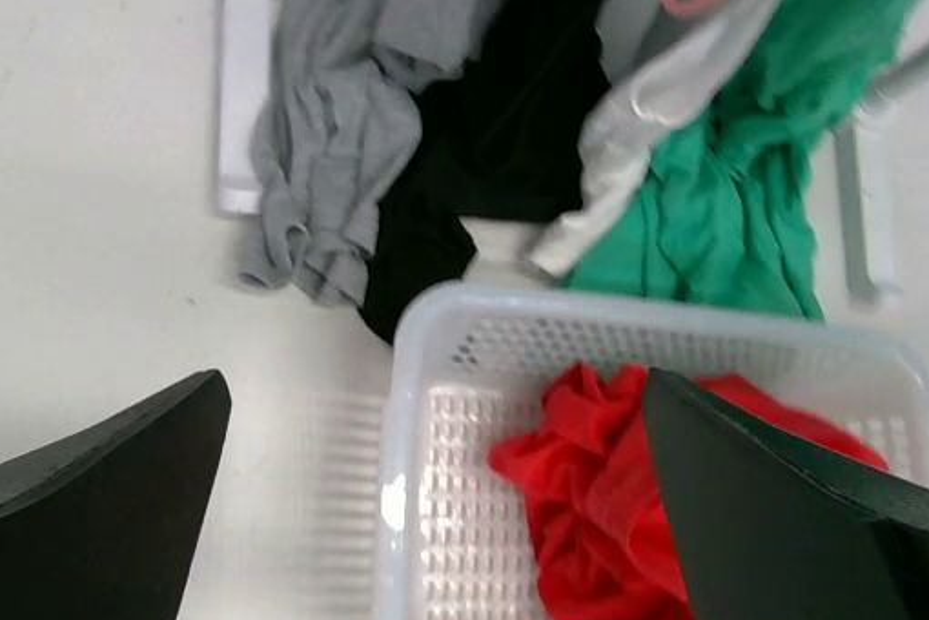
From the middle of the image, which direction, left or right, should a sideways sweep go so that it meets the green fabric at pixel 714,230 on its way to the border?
right
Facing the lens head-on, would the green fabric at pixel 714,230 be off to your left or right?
left
